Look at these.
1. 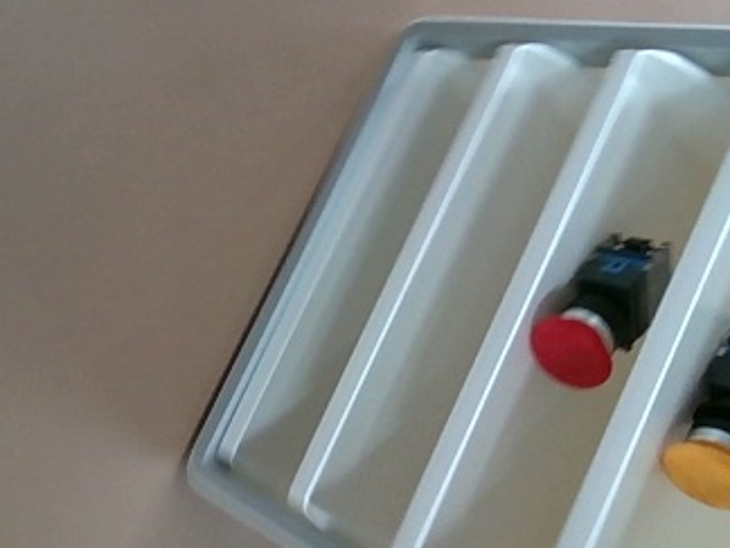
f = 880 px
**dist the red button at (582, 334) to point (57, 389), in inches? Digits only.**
9.4

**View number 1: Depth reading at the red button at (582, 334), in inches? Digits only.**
14.7

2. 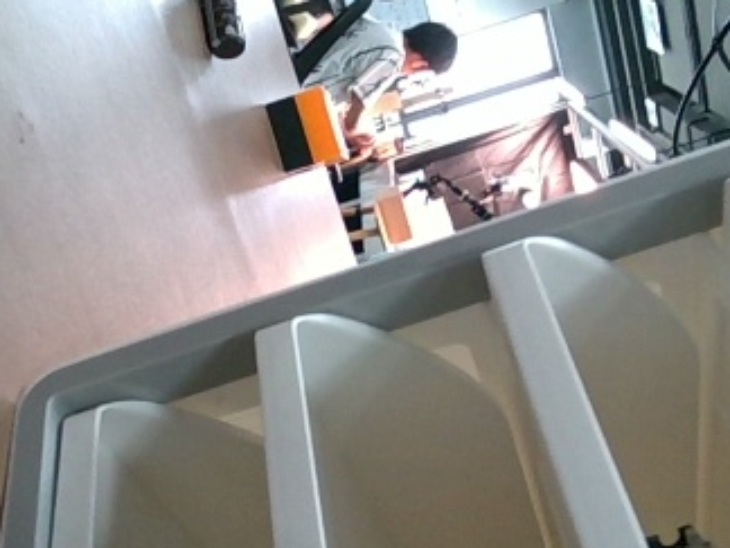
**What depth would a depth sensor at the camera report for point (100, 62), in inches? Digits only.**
17.2

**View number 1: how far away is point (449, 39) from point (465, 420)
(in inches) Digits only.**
8.5

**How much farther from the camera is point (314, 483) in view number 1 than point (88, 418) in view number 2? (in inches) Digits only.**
6.0

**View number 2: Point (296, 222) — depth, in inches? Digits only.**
36.6

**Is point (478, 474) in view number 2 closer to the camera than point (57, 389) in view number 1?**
Yep.

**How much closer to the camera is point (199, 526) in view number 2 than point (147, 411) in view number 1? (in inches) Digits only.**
5.5

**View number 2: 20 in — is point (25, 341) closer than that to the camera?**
Yep.

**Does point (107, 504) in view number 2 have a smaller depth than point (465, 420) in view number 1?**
Yep.

